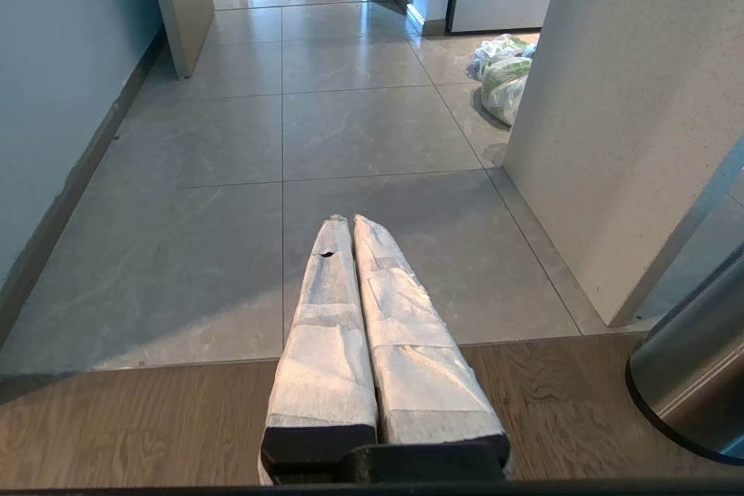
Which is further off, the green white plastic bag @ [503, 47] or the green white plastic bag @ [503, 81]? That's the green white plastic bag @ [503, 47].
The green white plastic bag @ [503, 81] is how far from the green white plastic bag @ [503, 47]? That's roughly 352 mm.
